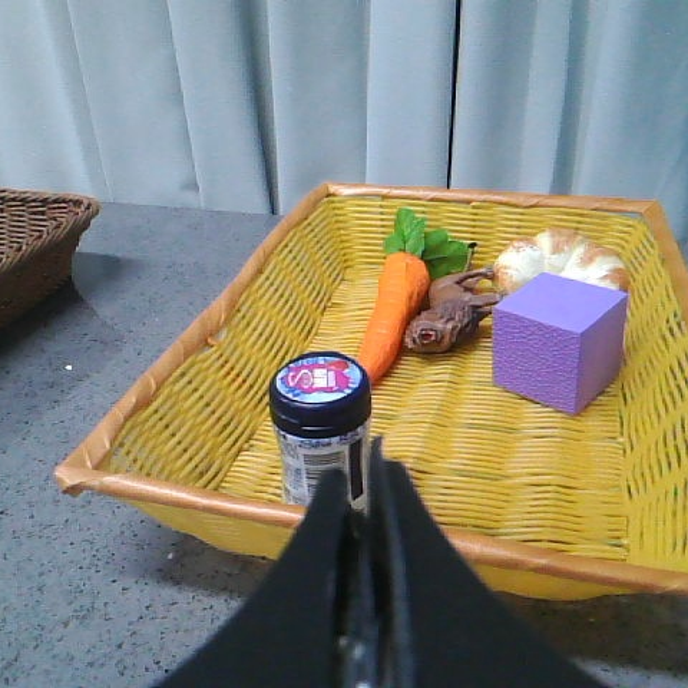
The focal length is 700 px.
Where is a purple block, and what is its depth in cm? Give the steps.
Pixel: (558, 328)
Edges: (494, 327), (621, 358)
Apparent span = sqrt((621 - 494)^2 + (358 - 327)^2) = 131 px
True span: about 8.4 cm
Distance = focal length * true span / apparent span = 700 * 8.4 / 131 = 44.9 cm
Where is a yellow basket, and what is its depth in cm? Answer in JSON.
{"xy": [628, 495], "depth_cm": 36.8}
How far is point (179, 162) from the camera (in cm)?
78.3
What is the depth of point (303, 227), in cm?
55.9
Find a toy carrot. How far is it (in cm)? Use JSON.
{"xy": [420, 257], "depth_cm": 55.9}
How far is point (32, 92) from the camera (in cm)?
79.5
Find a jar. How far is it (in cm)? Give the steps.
Pixel: (321, 390)
Edges: (275, 430), (369, 430)
Apparent span = 369 - 275 = 94 px
True span: about 4.3 cm
Distance = focal length * true span / apparent span = 700 * 4.3 / 94 = 32.0 cm
